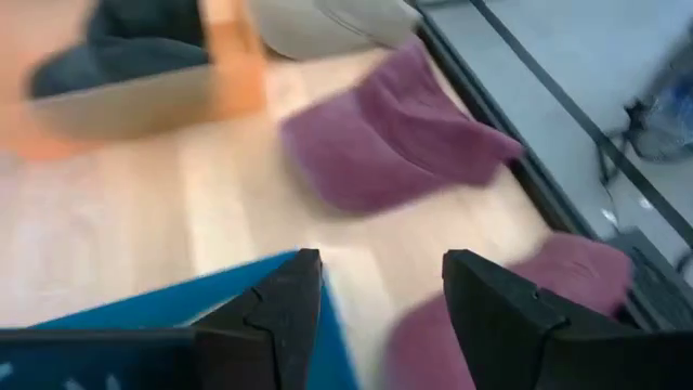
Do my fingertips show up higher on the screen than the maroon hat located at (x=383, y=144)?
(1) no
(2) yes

1

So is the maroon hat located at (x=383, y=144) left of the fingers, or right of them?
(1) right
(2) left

1

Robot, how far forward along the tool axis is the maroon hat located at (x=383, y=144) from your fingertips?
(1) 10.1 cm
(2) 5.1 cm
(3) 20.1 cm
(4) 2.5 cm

3

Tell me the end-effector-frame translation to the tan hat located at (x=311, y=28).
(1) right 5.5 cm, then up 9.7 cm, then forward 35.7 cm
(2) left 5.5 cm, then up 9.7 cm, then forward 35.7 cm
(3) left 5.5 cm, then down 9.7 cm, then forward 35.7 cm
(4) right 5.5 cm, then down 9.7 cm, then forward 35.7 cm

2

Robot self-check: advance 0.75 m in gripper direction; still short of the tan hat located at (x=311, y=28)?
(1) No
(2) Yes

1

